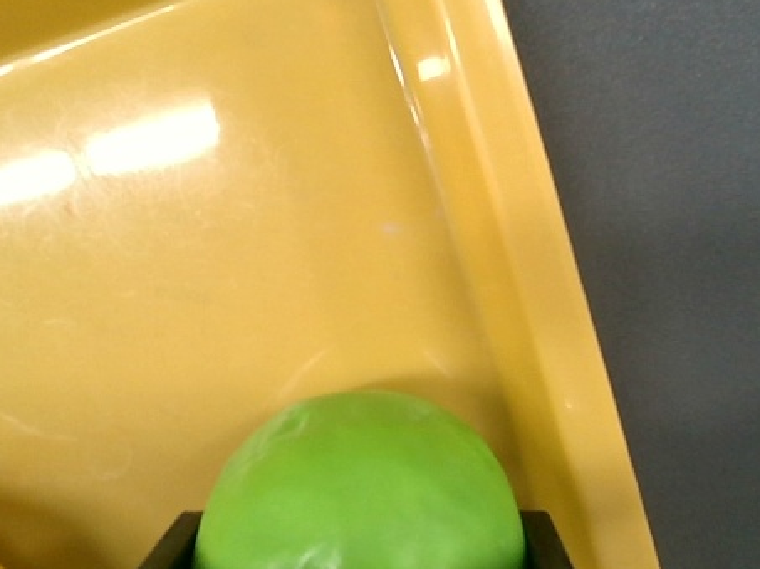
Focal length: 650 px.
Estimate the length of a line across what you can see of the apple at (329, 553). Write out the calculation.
Physical size ≈ 6.3 cm
Edges: (195, 553), (524, 553)
Apparent size = 524 − 195 = 329 px
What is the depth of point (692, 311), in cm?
17.7
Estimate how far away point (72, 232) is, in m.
0.17
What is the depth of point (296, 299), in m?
0.17
